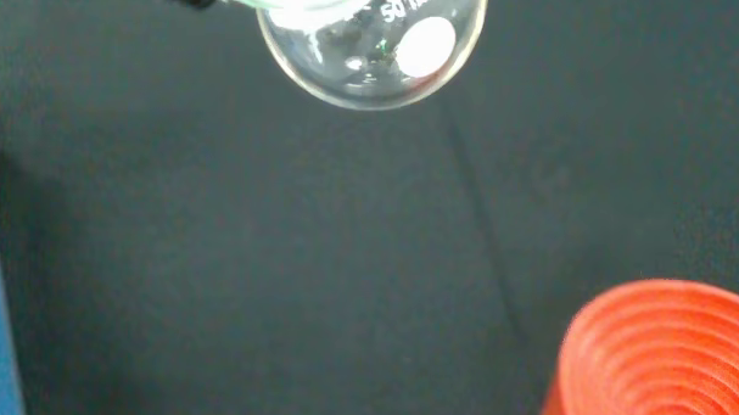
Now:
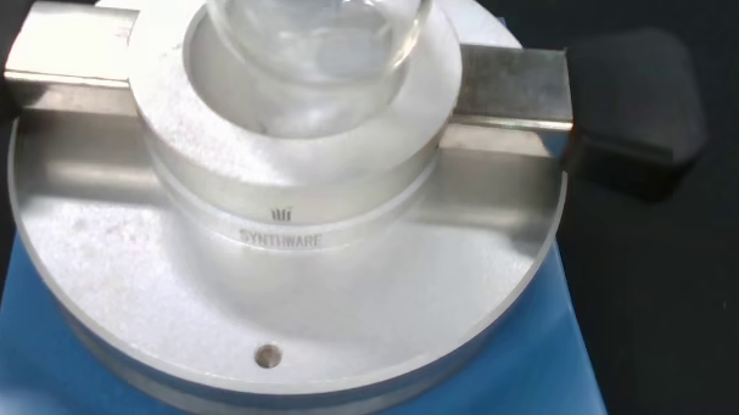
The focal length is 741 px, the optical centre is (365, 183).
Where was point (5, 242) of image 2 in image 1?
out of view
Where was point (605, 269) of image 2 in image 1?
[111, 211]
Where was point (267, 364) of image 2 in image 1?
out of view
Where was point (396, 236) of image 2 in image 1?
out of view
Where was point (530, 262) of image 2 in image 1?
out of view
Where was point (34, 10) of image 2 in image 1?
out of view
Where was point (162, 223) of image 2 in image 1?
out of view
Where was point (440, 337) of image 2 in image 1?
out of view
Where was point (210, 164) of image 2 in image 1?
out of view
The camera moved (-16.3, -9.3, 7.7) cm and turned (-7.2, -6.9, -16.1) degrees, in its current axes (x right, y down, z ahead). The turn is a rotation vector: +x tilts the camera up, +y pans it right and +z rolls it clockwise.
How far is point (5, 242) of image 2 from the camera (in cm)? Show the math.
Match in image 1: out of view, so can't triangulate
Depth by eye ~ 26.9 cm
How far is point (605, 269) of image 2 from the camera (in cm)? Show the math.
Match in image 1: (111, 211)
Lens distortion: small
Corrected for the turn = (111, 211) rotated by (7.2, 6.9, 16.1) degrees = (219, 62)
Shift in x = 219 - 605 = -386 px
Pixels from centre = 219 - 365 = -146 px
Depth = (focal length * move right - pixels from centre * move ahead) / shift = (741 * (-16.3) - (-146) * 7.7) / (-386) = (-12078.3 - (-1124.2)) / (-386) = -10954.1 / (-386) = 28.4 cm
